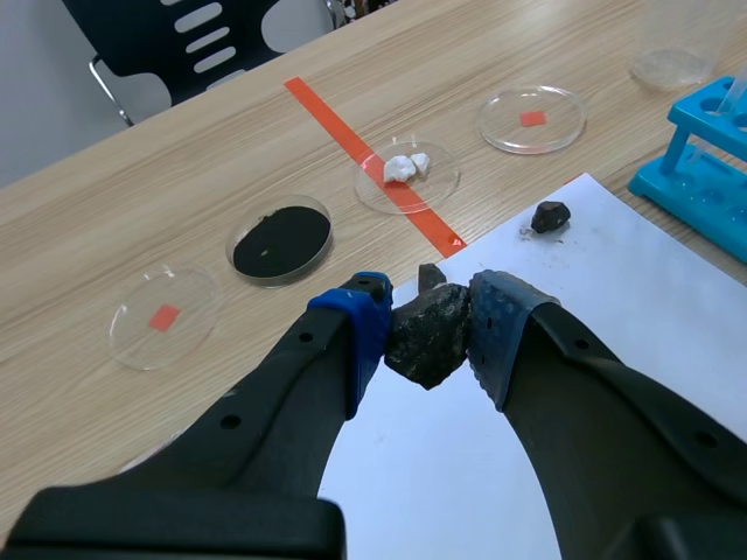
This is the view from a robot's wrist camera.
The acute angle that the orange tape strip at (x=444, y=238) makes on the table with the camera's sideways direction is 60°.
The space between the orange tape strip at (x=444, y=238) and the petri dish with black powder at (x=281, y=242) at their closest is 51 mm.
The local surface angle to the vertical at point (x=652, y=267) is 90°.
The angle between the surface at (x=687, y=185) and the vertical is 88°.
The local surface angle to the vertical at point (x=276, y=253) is 88°.
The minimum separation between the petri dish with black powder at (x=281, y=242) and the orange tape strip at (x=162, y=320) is 55 mm.
